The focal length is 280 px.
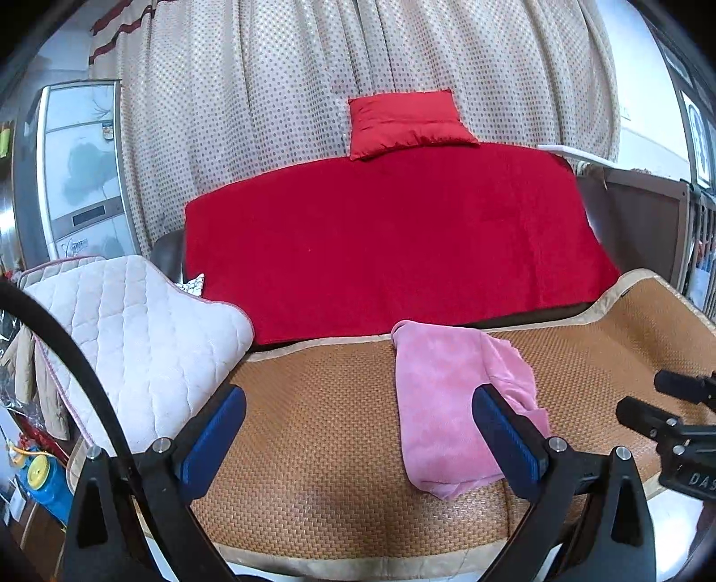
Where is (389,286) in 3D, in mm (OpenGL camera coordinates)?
(91, 52, -708)

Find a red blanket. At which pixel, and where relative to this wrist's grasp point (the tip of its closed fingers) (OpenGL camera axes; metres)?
(394, 233), offset (0.108, 0.230, -0.586)

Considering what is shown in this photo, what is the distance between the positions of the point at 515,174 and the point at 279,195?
0.735m

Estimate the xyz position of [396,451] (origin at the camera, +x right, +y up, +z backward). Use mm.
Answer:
(63, -215, -366)

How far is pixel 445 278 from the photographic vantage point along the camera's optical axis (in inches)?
27.00

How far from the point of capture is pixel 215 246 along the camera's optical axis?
81.0cm

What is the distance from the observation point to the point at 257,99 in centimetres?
79.4

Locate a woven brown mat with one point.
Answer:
(313, 425)

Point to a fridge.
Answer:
(81, 170)

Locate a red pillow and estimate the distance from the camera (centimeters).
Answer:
(407, 121), 74.6 centimeters

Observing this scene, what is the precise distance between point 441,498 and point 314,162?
0.895 m

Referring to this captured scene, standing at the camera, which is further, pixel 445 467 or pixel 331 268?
pixel 331 268

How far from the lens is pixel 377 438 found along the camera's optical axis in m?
0.396

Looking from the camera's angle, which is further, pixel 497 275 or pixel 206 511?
pixel 497 275

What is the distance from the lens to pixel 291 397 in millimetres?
512

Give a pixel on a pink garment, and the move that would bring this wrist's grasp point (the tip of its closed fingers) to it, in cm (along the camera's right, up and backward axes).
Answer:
(448, 394), offset (13.2, -9.0, -22.8)

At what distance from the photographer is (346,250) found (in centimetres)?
73.4

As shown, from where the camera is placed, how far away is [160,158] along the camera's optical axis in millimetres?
863

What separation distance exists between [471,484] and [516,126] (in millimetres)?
1228

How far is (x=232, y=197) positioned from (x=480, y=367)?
2.878ft

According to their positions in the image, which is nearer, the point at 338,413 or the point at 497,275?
the point at 338,413

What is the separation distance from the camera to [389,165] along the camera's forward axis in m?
0.729
